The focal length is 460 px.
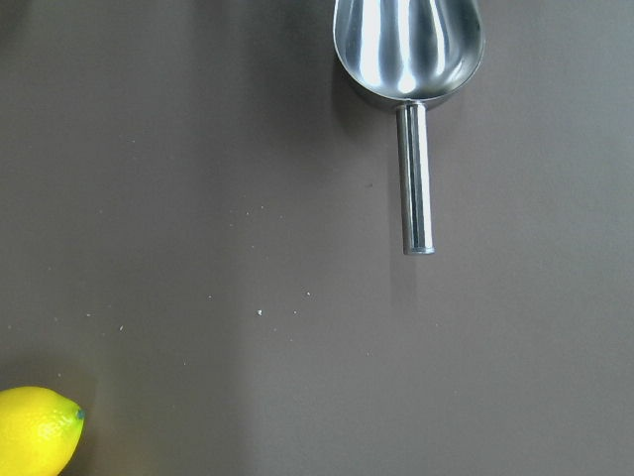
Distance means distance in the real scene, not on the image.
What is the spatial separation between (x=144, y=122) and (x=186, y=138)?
0.032 metres

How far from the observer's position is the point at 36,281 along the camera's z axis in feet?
1.054

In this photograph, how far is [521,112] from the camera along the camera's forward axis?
0.336m

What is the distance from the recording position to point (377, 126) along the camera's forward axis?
0.332 metres

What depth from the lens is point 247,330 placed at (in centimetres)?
32.8

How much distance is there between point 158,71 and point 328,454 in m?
0.299

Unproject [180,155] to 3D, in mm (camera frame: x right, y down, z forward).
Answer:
(-98, -58, 325)

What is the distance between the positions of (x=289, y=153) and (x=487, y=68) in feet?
0.517

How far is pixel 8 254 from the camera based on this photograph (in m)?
0.320

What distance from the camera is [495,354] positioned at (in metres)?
0.336

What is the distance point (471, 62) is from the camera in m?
0.294

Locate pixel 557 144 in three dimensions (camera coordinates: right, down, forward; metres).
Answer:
(0.176, -0.068, 0.337)

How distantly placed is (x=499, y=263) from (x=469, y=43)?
0.154m

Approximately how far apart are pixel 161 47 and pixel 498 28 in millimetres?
244

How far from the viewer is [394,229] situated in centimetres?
33.2

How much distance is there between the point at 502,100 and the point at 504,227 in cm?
9.3

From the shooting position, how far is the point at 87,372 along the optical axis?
32.3cm

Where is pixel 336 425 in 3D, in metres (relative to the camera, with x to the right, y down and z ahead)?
(0.013, 0.137, 0.331)
